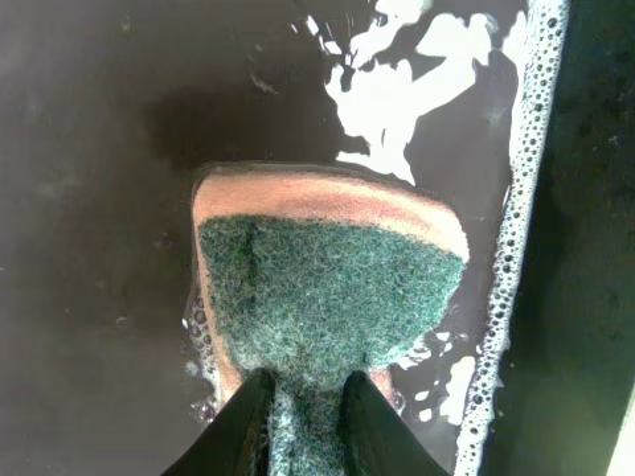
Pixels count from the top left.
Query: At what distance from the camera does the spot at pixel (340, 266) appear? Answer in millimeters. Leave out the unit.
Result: 88
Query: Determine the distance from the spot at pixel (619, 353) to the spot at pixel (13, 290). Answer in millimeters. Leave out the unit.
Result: 127
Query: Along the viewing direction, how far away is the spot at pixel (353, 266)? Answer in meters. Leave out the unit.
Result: 0.088
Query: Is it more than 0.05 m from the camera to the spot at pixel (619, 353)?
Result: Yes
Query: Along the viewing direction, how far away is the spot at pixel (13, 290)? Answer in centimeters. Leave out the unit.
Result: 9.5
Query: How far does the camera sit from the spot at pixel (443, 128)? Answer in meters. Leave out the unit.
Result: 0.094
